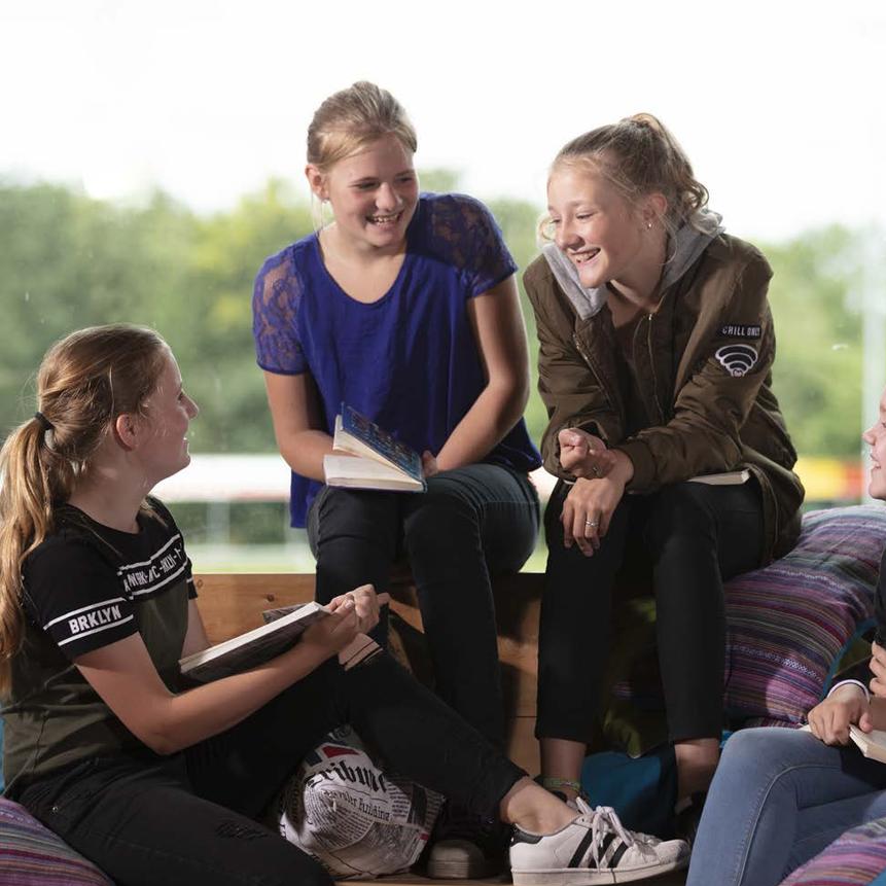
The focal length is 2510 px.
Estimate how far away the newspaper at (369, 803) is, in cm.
361.7
